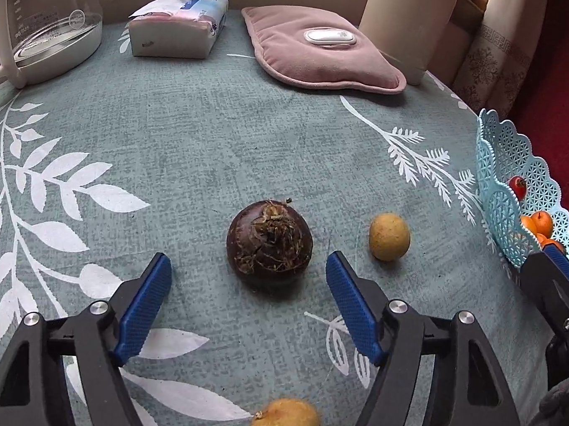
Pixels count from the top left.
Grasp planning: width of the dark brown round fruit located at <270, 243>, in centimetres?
4.1 centimetres
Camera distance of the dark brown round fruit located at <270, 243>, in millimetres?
111 millimetres
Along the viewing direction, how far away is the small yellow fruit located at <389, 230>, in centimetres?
12.3 centimetres
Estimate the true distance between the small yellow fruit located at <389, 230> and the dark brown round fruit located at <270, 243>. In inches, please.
2.6 inches
